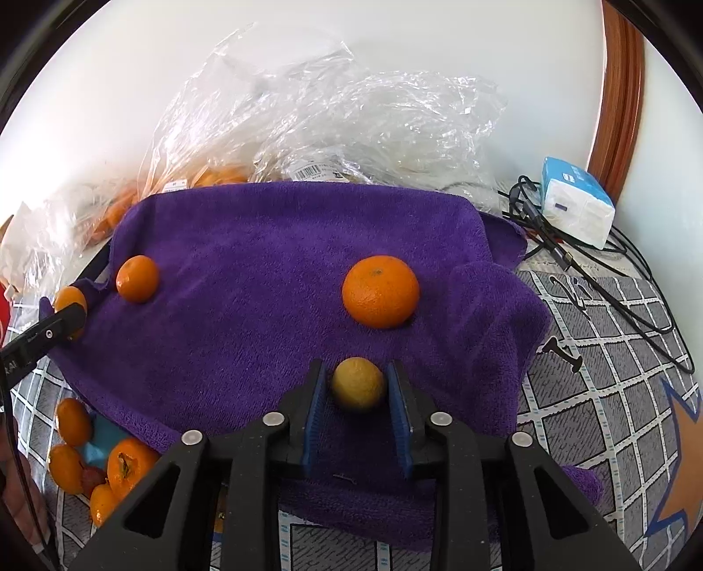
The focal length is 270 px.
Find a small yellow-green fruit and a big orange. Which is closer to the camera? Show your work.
Small yellow-green fruit: pixel (357, 385), depth ≈ 10.8 cm
Big orange: pixel (379, 290), depth ≈ 13.4 cm
Comparison: 10.8 < 13.4
Closer: small yellow-green fruit
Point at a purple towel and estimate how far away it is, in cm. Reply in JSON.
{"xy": [255, 262], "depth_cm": 19.0}
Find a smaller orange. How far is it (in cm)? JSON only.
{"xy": [137, 276], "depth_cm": 15.3}
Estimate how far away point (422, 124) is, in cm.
23.5
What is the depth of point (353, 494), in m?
0.07
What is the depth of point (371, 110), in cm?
23.0
